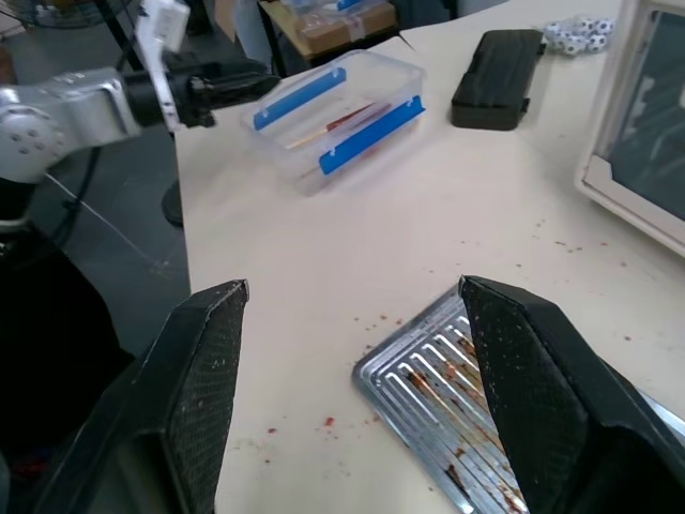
Distance to the spot at pixel column 93, row 78 exceeds distance to the spot at pixel column 485, row 432 by how much?
A. 6 cm B. 10 cm
B
What is the Euclidean distance between the spot at pixel column 653, row 334 and the spot at pixel column 375, row 401?
A. 10 cm B. 5 cm C. 20 cm
C
Judge whether the spot at pixel column 375, row 401 lies more than 70 cm away from the camera.
A. Yes B. No
B
Need depth of the spot at pixel column 680, row 70 from the camera.
A. 53 cm B. 14 cm C. 27 cm D. 7 cm
C
